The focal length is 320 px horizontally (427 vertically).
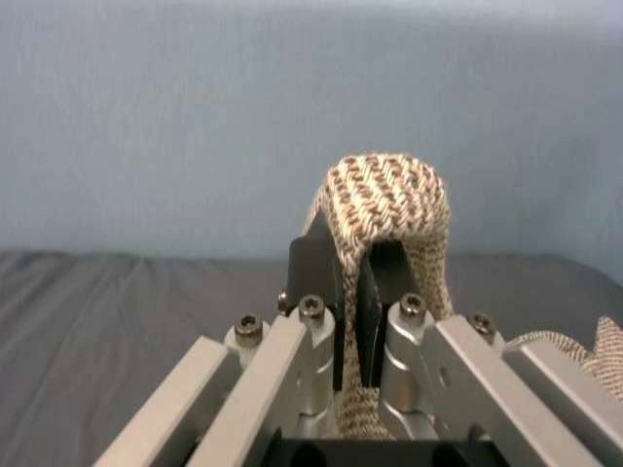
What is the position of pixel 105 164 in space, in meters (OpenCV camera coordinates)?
(-0.343, -0.089, 0.527)

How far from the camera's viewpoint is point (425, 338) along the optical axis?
0.085 metres

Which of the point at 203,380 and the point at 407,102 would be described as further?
the point at 407,102

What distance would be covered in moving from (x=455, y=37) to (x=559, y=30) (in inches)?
6.96

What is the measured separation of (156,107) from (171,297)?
0.762 ft

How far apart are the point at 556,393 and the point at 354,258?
6.3cm

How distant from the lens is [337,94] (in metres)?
0.519

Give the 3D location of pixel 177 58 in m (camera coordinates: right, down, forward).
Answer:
(-0.200, -0.201, 0.475)

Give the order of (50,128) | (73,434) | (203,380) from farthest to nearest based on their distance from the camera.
(50,128) > (73,434) > (203,380)

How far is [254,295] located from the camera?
54.4 cm

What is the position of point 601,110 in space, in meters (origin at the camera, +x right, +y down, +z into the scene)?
(0.537, -0.173, 0.577)

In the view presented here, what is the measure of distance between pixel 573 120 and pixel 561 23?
0.141 meters

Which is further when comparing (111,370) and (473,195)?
(473,195)

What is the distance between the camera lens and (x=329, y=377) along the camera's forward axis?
0.309ft

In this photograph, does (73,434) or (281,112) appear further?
(281,112)

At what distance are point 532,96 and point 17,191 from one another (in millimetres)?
899

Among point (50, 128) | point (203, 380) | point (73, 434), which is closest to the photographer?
point (203, 380)

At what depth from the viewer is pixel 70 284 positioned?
52.9 centimetres

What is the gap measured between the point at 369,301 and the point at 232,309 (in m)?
0.439

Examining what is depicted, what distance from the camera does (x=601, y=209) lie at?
671 millimetres

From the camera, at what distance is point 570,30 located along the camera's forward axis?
51.5cm

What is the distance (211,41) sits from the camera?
0.471 meters

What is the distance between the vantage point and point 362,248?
113 mm
